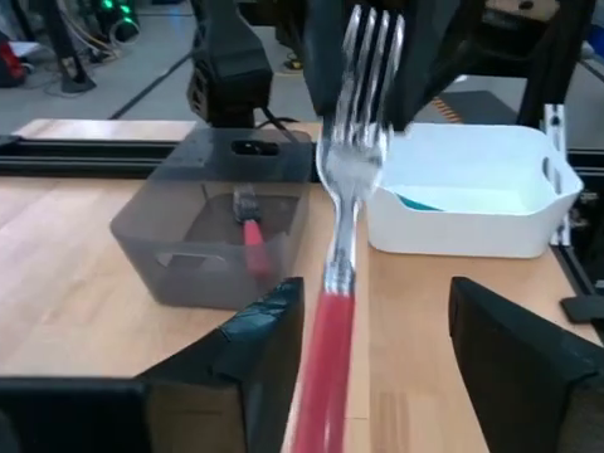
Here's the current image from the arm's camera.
(1) Please say if the white tray at <472, 189> is on the left or right of the tool. Tell me briefly.
Solution: Right, as far as I can tell.
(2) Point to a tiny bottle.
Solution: I can't spot any tiny bottle.
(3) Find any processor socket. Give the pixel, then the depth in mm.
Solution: I don't see the processor socket anywhere in the frame.
